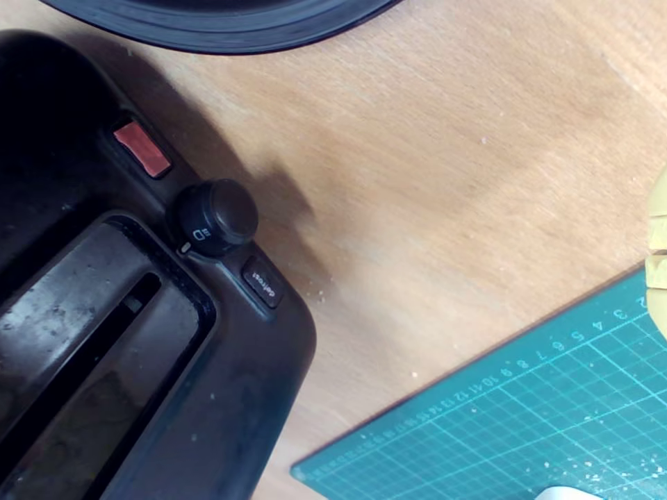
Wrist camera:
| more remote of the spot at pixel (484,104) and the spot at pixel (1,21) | The spot at pixel (1,21). |
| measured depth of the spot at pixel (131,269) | 23.9 centimeters. |
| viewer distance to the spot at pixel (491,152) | 25.9 centimeters. |
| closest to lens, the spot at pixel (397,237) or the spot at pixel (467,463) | The spot at pixel (397,237). |
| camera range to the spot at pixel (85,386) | 20.9 centimeters. |
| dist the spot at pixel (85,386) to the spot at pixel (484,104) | 21.2 centimeters. |
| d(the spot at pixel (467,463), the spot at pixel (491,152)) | 28.8 centimeters. |
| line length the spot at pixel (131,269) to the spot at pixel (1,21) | 18.4 centimeters. |
